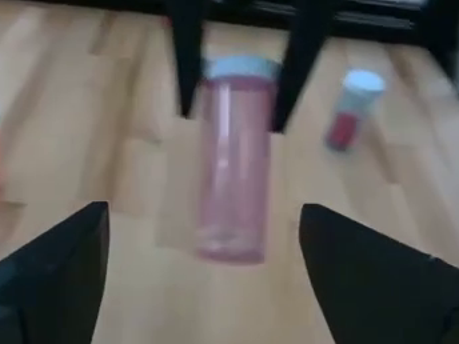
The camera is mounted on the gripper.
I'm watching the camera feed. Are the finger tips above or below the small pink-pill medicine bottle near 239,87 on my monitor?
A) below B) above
A

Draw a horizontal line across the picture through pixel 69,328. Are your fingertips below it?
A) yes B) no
B

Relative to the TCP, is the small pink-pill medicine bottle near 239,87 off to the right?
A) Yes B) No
A

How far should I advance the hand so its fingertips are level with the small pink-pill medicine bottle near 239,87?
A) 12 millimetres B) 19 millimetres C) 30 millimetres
C

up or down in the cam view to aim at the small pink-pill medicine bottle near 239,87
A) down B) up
B

